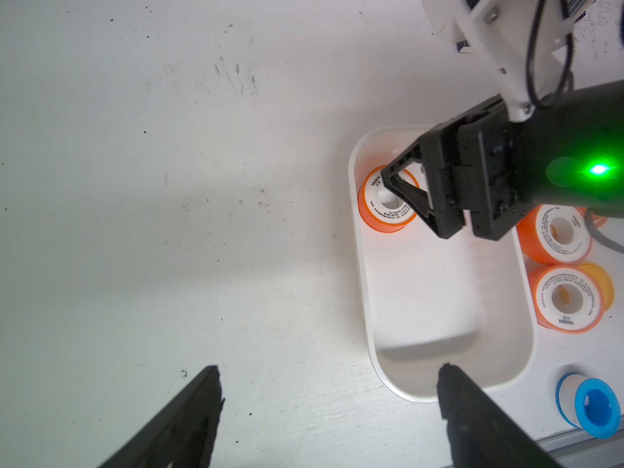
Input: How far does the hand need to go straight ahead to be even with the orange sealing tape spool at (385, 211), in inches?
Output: 8 in
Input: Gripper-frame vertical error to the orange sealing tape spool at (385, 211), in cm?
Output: Down: 3 cm
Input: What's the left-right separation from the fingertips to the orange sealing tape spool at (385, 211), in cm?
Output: Right: 5 cm
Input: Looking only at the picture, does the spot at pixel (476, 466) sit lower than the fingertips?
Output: Yes
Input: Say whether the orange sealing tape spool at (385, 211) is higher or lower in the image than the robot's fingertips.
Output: Higher
